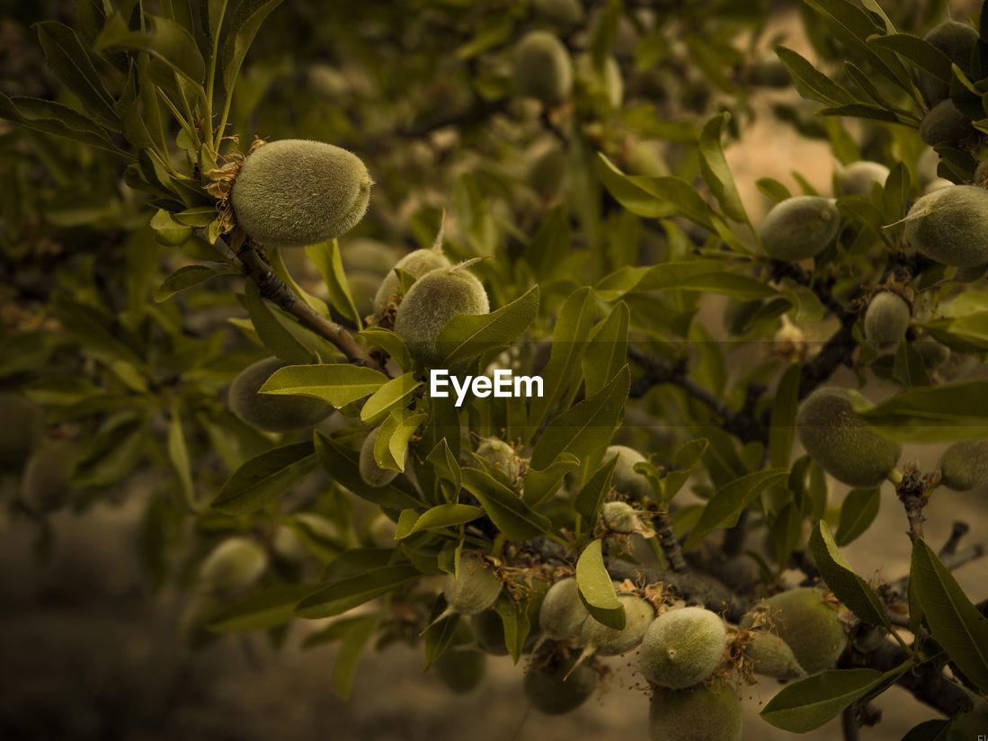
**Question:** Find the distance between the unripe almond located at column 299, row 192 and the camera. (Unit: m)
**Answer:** 0.235 meters

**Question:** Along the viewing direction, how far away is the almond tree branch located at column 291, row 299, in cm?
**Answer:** 25.3 centimeters

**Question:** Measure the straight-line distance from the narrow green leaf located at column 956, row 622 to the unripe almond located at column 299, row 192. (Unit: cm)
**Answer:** 18.4 centimeters

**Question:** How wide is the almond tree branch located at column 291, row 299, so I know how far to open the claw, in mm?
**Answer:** 5 millimeters

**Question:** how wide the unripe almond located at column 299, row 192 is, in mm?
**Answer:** 25 millimeters

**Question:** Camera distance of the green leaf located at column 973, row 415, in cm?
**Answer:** 19.6 centimeters

